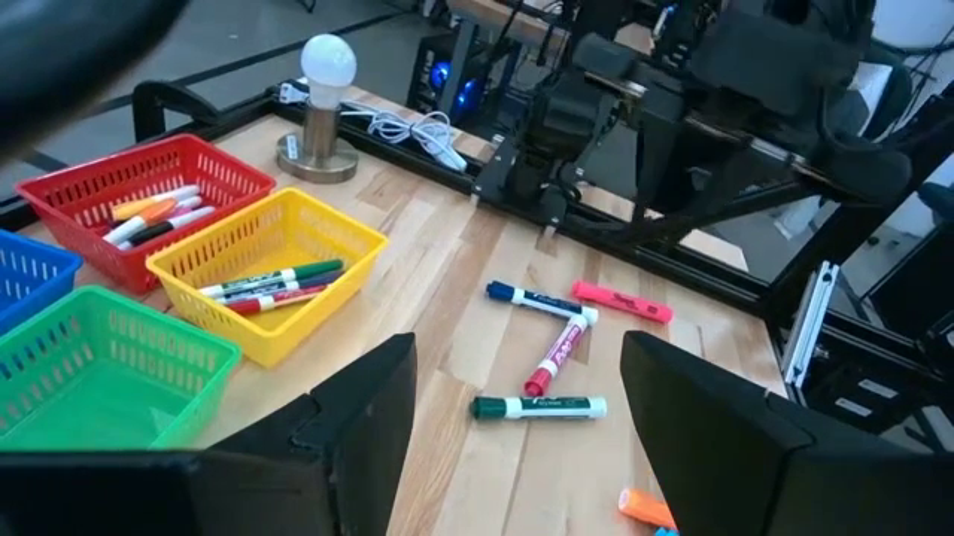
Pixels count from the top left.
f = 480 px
From the look of it, the blue bin at 38,267 is 12.7 inches from the camera.
In the gripper's forward direction, the gap from the tips to the yellow bin at 286,233 measures 13.7 inches.
The separation between the fingertips and the pink marker at 591,292 measures 17.7 inches.
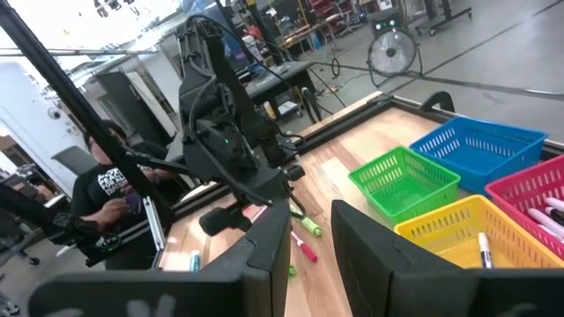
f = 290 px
From the look of it, the red marker at 302,245 is 19.1 inches from the camera.
In the gripper's forward direction, the gap from the tips to the small yellow slotted plastic bin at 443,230 measures 8.4 inches.
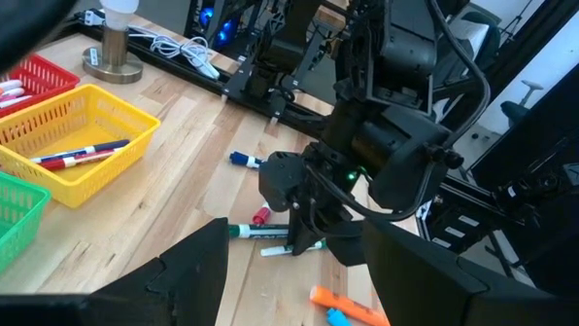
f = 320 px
From the look of it, the marker at 241,232 is 15.3 inches from the camera.
In the gripper's forward direction, the gap from the tips to the yellow bin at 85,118 measures 13.0 inches.
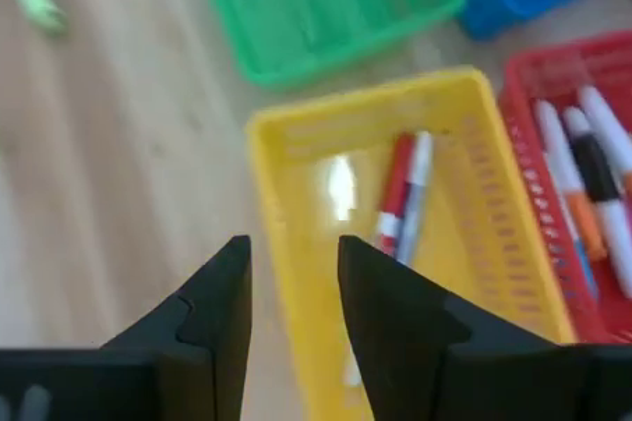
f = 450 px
From the look of it, the thin green marker at 41,9 is 10.9 inches from the camera.
In the gripper's forward direction, the gap from the tips to the red marker at 396,190 measures 5.1 inches.
